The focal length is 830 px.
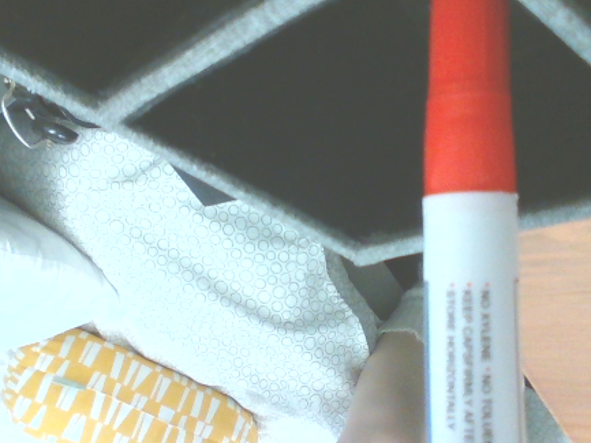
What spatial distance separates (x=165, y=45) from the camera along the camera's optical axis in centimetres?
15.1

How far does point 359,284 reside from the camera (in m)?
1.151

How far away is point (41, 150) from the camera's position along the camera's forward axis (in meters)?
1.006

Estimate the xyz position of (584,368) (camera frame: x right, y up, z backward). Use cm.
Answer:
(10.8, -5.5, -31.3)

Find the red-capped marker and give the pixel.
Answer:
[471, 308]

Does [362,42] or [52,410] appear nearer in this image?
[362,42]

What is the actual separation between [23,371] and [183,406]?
326mm

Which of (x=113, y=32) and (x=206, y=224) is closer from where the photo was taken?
(x=113, y=32)

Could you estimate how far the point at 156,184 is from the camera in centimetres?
97.1

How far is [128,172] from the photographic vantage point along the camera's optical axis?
96.5cm

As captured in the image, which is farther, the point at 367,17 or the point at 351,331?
the point at 351,331

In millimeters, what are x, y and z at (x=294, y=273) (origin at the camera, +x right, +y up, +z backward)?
(-2, -66, -1044)

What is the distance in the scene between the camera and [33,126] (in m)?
0.733

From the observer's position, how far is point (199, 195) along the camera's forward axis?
0.905 meters

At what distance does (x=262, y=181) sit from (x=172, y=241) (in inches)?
33.71

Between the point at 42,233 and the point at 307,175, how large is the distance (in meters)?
0.884

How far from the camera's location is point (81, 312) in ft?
3.749

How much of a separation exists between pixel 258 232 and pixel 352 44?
32.05 inches
